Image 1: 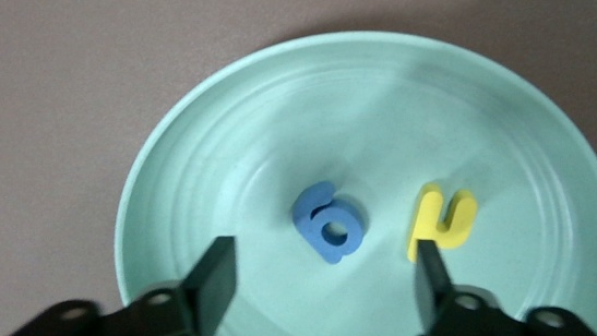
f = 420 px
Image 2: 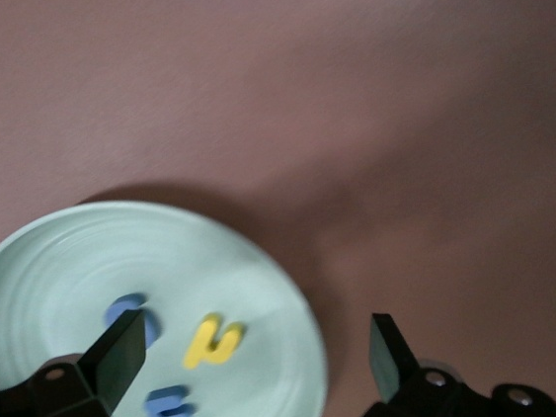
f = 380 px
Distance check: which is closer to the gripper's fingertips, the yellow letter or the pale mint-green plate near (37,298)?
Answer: the yellow letter
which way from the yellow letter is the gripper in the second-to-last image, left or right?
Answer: left
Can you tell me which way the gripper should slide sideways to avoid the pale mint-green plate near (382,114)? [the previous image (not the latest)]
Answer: left
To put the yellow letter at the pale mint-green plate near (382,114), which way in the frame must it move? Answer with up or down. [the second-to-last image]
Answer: up
